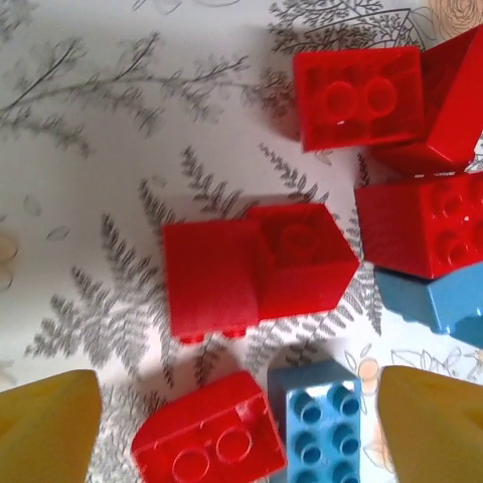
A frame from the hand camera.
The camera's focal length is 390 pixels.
For alignment with the light blue brick near (314, 423), would you move the gripper left or right? -> Right
For alignment with the red square brick near (430, 221), would you move the gripper left or right? -> Right
From the tips of the fingers, how far forward along the approach axis is the red square brick near (430, 221)? (Unit: millimetres) -> 49 millimetres
How far forward until the jaws are level with the light blue brick near (314, 423)? (Unit: millimetres) -> 29 millimetres
Determine, in the wrist camera frame, whether the TCP must shift up or down to point straight at the red square brick near (430, 221). -> Up
Tell me whether the light blue brick near (314, 423) is above or below the gripper axis in the wrist view, and how far. (Unit: millimetres) -> Down: 48 millimetres
